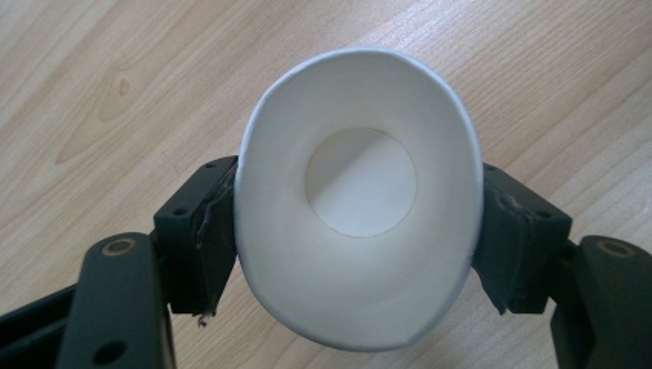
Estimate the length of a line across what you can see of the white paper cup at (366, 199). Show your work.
True span: about 6.5 cm
Edges: (236, 199), (482, 199)
Span in pixels = 482 - 236 = 246 px
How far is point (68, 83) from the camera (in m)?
0.195
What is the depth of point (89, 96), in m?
0.193
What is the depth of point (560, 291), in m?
0.070
